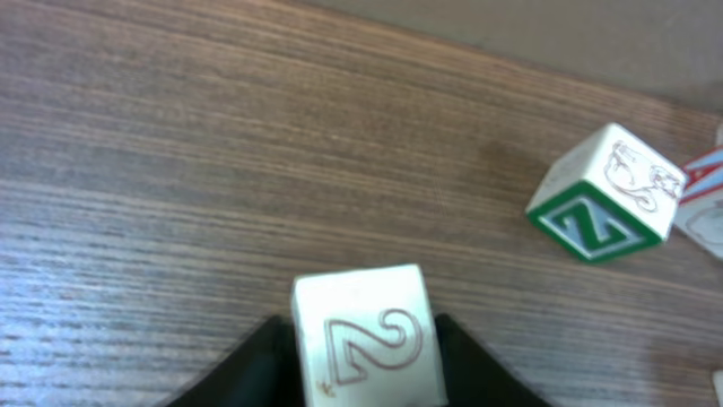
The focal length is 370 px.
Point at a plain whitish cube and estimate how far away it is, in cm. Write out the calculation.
Pixel: (363, 314)
Edges: (300, 348), (434, 334)
Apparent span = sqrt((434 - 300)**2 + (348 - 334)**2) = 135 px
Real span ~ 3.0 cm
Distance from the camera = focal length * real span / apparent span = 370 * 3.0 / 135 = 8.2 cm
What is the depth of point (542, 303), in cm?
12.5
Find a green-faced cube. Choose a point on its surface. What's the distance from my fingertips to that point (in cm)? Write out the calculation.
Where the fingertips would meet: pixel (357, 334), depth ~ 9.5 cm
Green-faced cube: pixel (603, 204), depth ~ 11.2 cm
Forward = object depth - fingertip depth = 11.2 - 9.5 = 1.7 cm
Right of the fingertips ~ 7.5 cm
Down from the fingertips ~ -3.4 cm
Distance = sqrt(forward**2 + right**2 + down**2) = sqrt(1.7**2 + 7.5**2 + (-3.4)**2) = 8.4 cm
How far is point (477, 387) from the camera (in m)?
0.065
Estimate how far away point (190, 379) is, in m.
0.093
